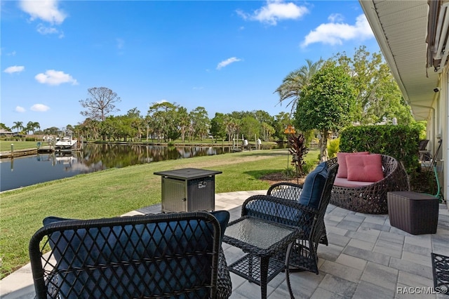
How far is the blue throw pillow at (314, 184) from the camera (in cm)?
199.9
